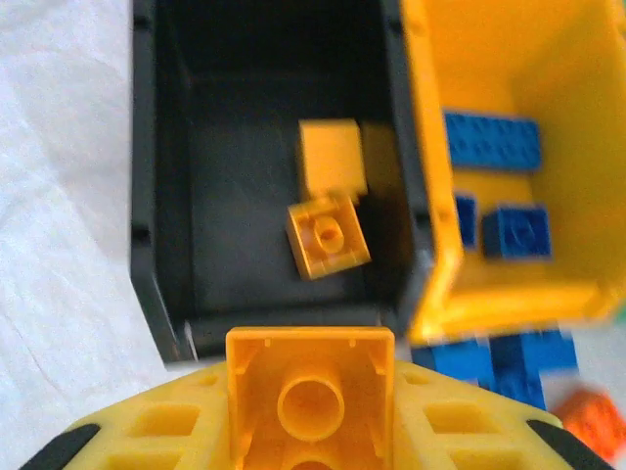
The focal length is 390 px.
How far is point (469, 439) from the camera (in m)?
0.058
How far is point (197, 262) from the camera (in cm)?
21.9
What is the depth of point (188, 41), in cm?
20.2
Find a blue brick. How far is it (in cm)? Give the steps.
Position in the image: (492, 142)
Endpoints: (490, 169), (494, 117)
Size in the image = sqrt((494 - 490)**2 + (169 - 117)**2) = 52 px
Actual size ~ 3.3 cm
Depth = focal length * actual size / size in the image = 390 * 3.3 / 52 = 24.8 cm
